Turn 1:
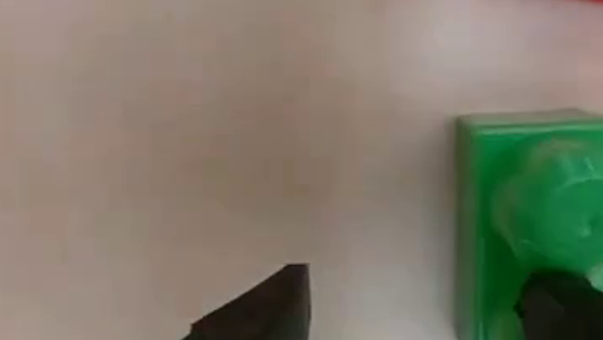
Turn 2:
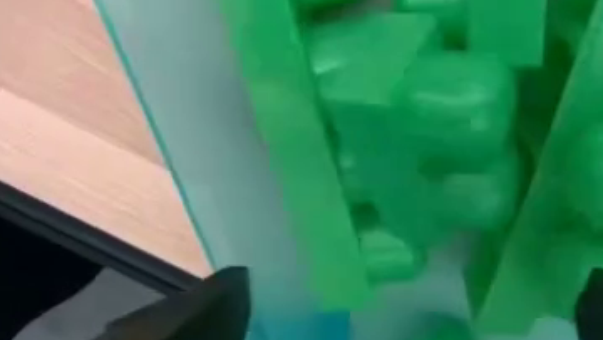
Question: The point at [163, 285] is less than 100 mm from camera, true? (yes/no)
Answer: No

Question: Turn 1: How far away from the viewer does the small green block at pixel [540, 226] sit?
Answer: 98 mm

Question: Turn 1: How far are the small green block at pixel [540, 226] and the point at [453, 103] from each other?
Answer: 47 mm

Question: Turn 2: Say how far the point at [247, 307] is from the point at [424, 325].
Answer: 103 mm

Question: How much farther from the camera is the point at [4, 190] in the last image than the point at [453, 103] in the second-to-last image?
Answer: 118 mm

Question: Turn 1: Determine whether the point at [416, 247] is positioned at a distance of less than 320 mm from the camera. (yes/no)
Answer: Yes

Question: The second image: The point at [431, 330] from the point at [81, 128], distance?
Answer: 162 mm

